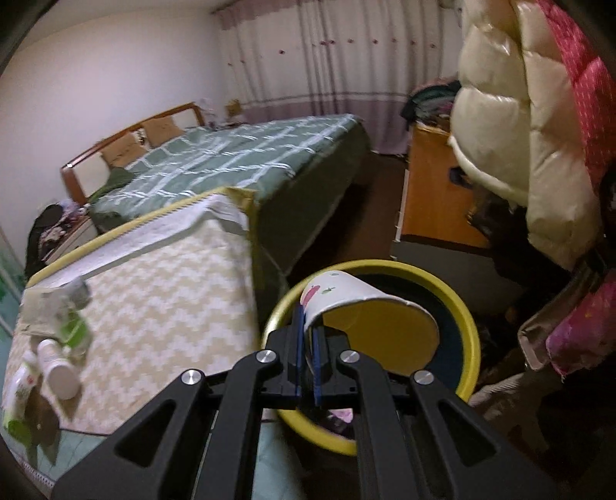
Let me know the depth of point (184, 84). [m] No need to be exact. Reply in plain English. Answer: Around 2.2 m.
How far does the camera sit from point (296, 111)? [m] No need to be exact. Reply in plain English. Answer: It's 2.7 m away.
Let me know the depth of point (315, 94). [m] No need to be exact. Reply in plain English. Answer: I'd say 2.4 m.
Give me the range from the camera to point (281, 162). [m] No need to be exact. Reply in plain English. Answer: Depth: 1.0 m.
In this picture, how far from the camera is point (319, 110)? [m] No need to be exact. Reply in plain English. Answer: 2.6 m from the camera.
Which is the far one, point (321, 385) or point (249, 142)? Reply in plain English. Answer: Point (249, 142) is farther.
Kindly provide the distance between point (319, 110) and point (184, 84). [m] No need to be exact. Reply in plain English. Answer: They're about 1.8 m apart.
